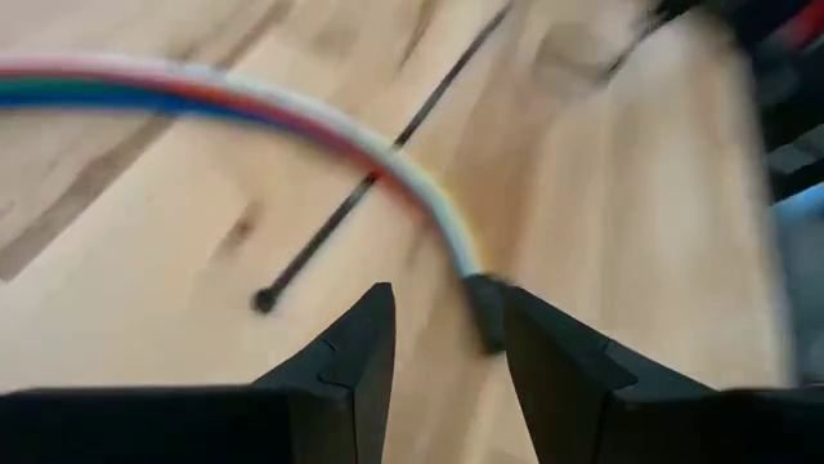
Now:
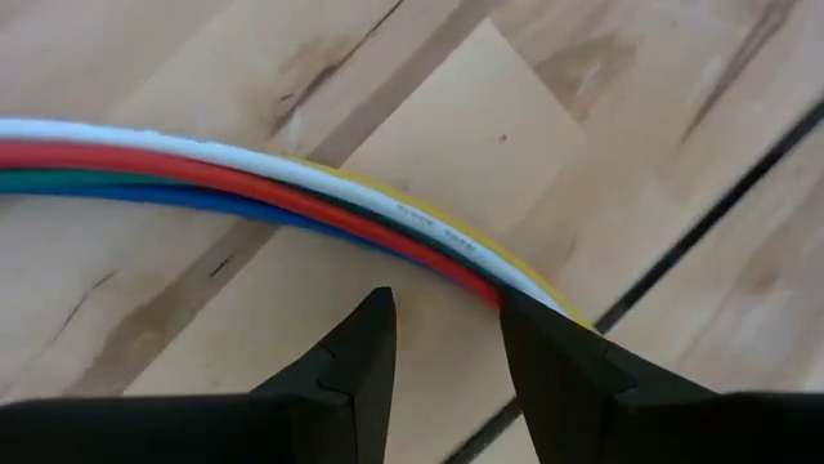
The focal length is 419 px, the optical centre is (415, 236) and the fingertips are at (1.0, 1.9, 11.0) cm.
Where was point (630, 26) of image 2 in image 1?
[352, 22]
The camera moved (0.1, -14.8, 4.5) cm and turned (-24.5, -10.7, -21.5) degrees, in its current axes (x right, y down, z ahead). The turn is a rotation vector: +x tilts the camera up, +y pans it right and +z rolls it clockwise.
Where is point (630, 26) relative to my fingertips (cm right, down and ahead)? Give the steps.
In image 1: (352, 22)
Lens distortion: small
With the camera's turn undone = (352, 22) rotated by (24.5, 10.7, 21.5) degrees = (584, -288)
Disparity in y = -288 - 26 = -314 px
Pixels from centre = -288 - 236 = -524 px
Depth = (focal length * move down - pixels from centre * move ahead) / disparity = (419 * (-14.8) - (-524) * 4.5) / (-314) = (-6201.2 - (-2358)) / (-314) = -3843.2 / (-314) = 12.2 cm
Right of the camera: about 6.4 cm
Down from the camera: about -6.2 cm
Offset = (right, down, depth) - fingertips = (6.4, -6.2, 12.2) - (1.0, 1.9, 11.0) = (5.4, -8.1, 1.2) cm
Would closing now pinch that exact spot? no
